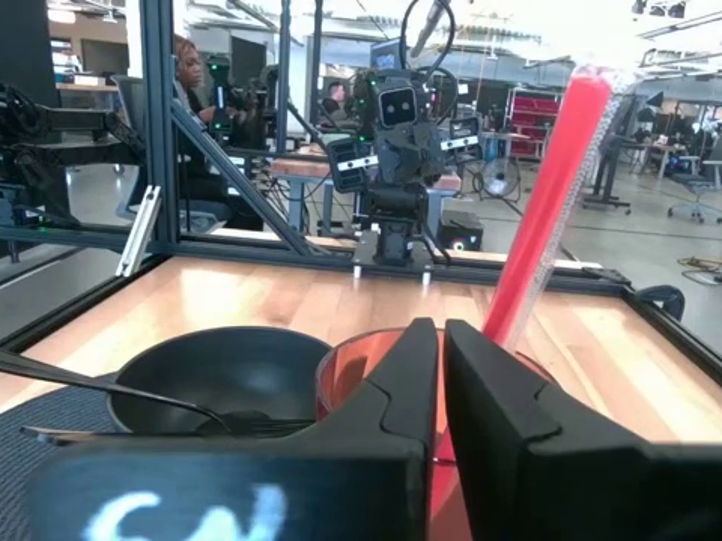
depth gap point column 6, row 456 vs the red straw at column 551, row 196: 260 millimetres
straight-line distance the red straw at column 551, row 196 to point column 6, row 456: 396 millimetres
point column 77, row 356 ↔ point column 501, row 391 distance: 508 millimetres
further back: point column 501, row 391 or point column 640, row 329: Point column 640, row 329
